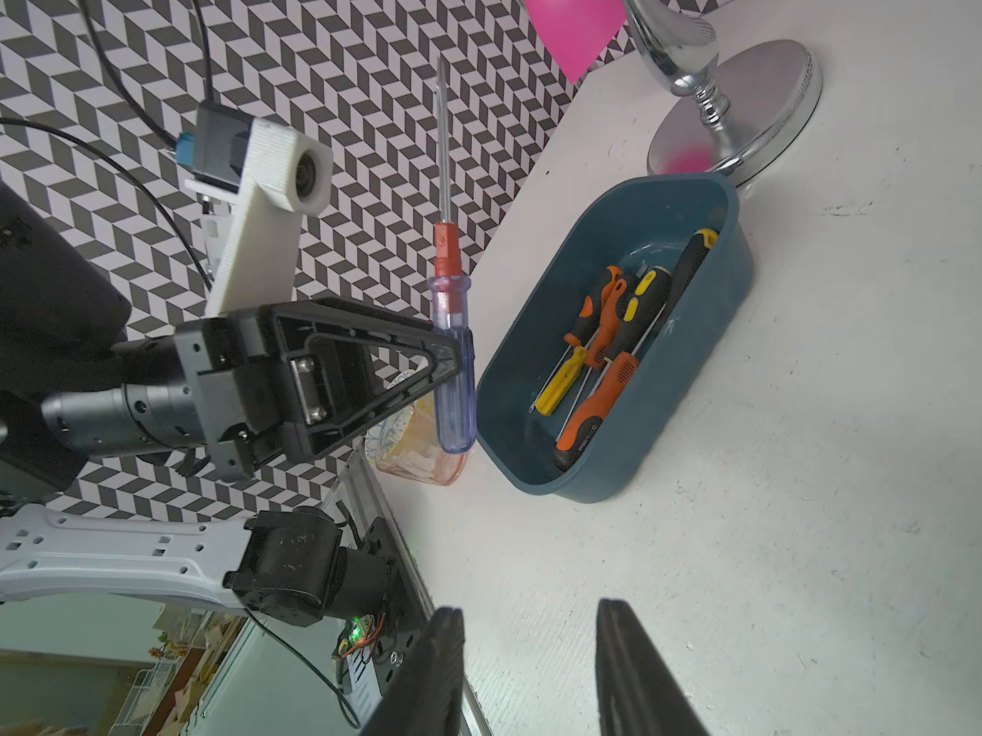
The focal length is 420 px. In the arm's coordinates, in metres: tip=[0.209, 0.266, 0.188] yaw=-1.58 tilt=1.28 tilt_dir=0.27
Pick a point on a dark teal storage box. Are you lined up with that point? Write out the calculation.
Dark teal storage box: pixel (636, 227)
Spot straight below the gripper: (780, 692)
Gap right in the image ≈ 0.015 m, ignoring height (the point only appears left of the landing spot because of the viewpoint)
Gap up in the image ≈ 0.310 m
Image right, in the arm's axes = (cos(yaw), sin(yaw)) = (cos(-1.58), sin(-1.58)) = (-0.009, -1.000)
Image up, in the arm's axes = (-sin(yaw), cos(yaw)) = (1.000, -0.009)
Move = gap right × image right + gap up × image up = 0.015 × (-0.009, -1.000) + 0.310 × (1.000, -0.009) = (0.310, -0.018) m
New position = tip + move = (0.209, 0.266) + (0.310, -0.018) = (0.519, 0.248) m
Distance to move = √(0.310² + (-0.018)²) = 0.311 m
Lined up (within 0.02 m)? 0.311 ≥ 0.02, so no
